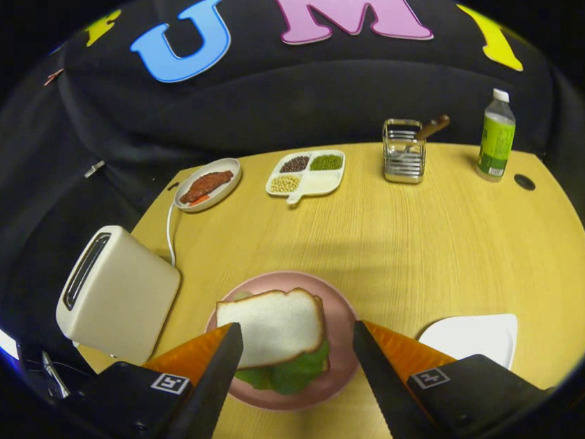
From where this photo was taken, how far away is the surface at 227,166? [mm] Answer in a sentence.
Answer:
It's about 613 mm away.
How far off is the surface at 373,313 from whoever took this picture? [mm] Tell me briefly.
Answer:
246 mm or so.
Has the surface at 265,377 got more than 100 mm of space between it and the camera? Answer yes or no.
Answer:
Yes.
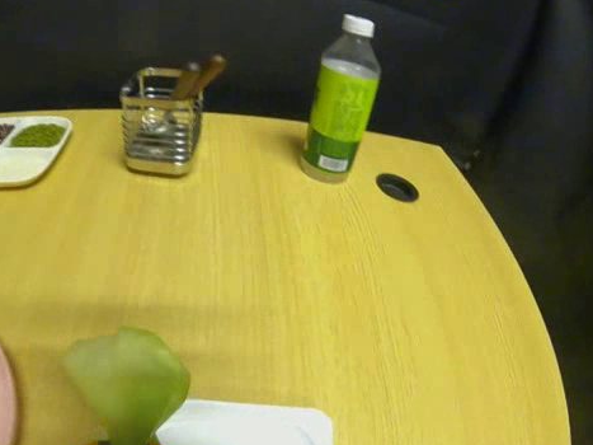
From where this photo was taken, how far away is the surface at 332,266? [mm] Answer in a sentence.
Answer:
It's about 385 mm away.
How far off is the surface at 85,228 from whoever took this picture? [mm] Tell me briefly.
Answer:
356 mm or so.
Has the surface at 43,379 got more than 600 mm of space between it and the camera? Answer yes or no.
Answer:
No.
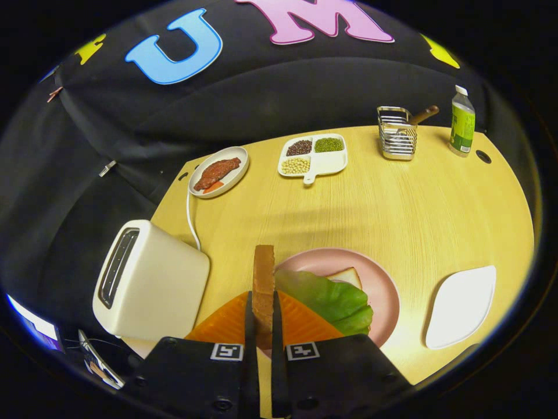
From where this photo was taken, how far away is the surface at 132,299? [mm] Answer in a sentence.
Answer:
It's about 166 mm away.
How far off is the surface at 148,230 from whoever took this picture? [mm] Tell me briefly.
Answer:
221 mm or so.
Has the surface at 335,138 got more than 200 mm of space between it and the camera? Answer yes or no.
Answer:
Yes.
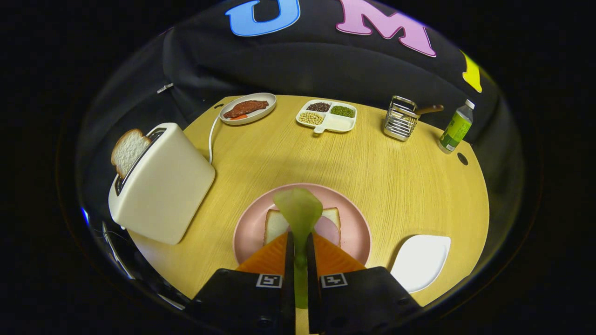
From where this photo was taken, how far away is the surface at 364,144? [mm] Answer in a sentence.
Answer:
It's about 341 mm away.
How far off is the surface at 178,203 from whoever took this picture? [mm] Tell me briefly.
Answer:
199 mm or so.
Has the surface at 258,186 got more than 130 mm of space between it and the camera? Answer yes or no.
Answer:
Yes.
